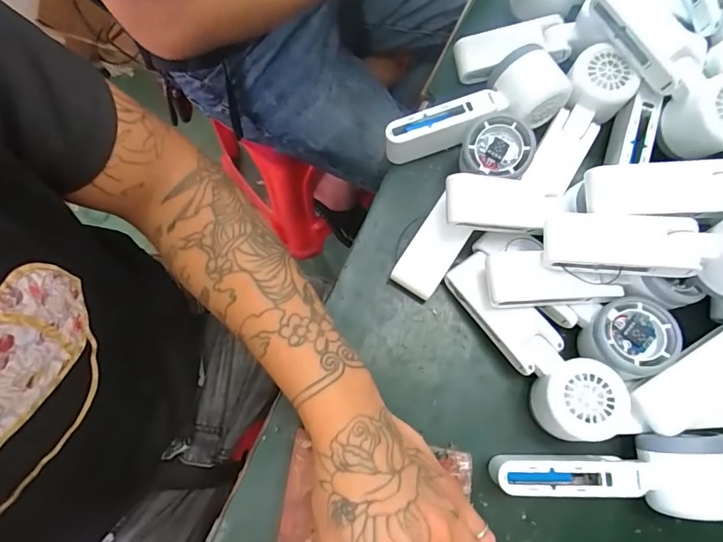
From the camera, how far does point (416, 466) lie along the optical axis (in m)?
0.288

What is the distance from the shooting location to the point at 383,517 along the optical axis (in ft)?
0.851

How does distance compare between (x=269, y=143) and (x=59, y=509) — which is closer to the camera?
(x=59, y=509)

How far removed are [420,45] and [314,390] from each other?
2.175 feet

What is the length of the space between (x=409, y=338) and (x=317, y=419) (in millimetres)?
124

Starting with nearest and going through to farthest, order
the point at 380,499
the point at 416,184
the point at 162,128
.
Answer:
the point at 380,499 → the point at 162,128 → the point at 416,184

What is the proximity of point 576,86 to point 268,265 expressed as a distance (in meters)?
0.311

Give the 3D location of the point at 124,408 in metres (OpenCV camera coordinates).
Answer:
(-0.207, 0.121, 0.399)

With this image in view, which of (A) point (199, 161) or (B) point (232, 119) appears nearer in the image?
(A) point (199, 161)

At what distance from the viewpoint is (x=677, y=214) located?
330mm

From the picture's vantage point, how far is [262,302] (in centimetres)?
32.0

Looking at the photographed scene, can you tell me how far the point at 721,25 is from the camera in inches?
15.71

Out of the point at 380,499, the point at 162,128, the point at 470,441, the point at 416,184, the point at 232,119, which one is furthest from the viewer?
the point at 232,119

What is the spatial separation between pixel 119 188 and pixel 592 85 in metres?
0.393

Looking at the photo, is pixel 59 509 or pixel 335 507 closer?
pixel 335 507

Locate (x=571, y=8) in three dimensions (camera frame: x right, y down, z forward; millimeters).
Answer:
(203, -254, 441)

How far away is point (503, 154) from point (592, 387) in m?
0.194

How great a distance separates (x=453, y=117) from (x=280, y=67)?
317 millimetres

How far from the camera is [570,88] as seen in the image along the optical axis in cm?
40.4

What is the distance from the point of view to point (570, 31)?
0.438 metres

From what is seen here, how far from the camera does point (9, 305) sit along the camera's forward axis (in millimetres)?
234

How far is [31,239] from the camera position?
257 mm

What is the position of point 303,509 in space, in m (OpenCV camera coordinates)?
(-0.041, 0.169, 0.322)
